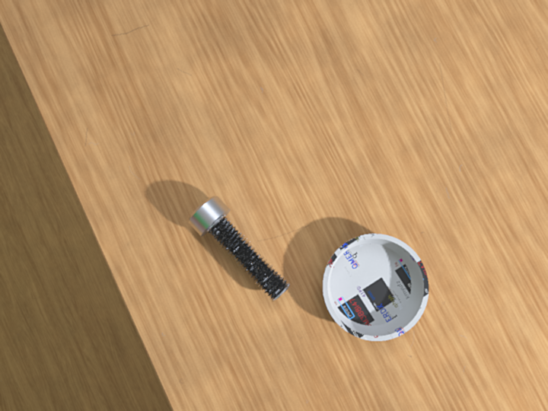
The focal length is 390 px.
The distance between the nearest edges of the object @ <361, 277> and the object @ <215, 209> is 1.0 inches.
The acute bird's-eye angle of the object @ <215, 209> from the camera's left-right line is 47 degrees.
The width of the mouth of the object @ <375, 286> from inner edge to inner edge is 2.9 inches.
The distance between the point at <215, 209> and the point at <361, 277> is 5.1 inches.
